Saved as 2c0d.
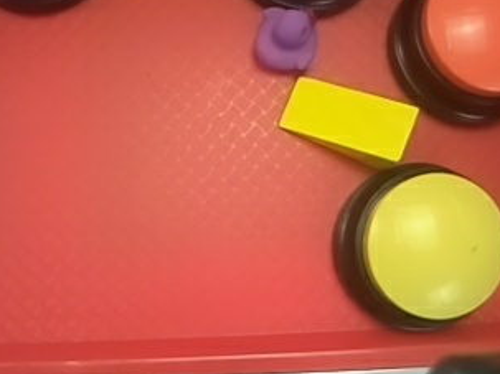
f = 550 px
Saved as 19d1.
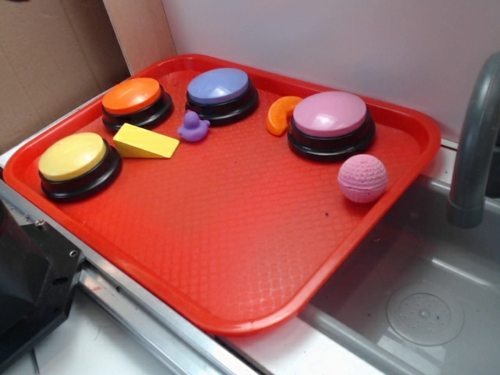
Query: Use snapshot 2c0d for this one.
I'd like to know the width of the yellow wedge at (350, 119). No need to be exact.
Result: 3cm.
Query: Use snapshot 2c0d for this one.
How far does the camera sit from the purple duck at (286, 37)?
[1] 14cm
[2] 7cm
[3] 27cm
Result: 3
